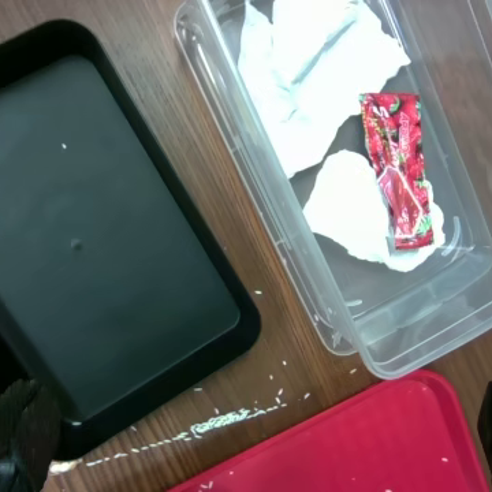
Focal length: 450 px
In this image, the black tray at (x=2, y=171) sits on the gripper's left.
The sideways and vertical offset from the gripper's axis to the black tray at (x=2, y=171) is 19.9 cm left and 2.2 cm down.
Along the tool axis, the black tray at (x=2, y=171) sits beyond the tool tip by 24.8 cm.
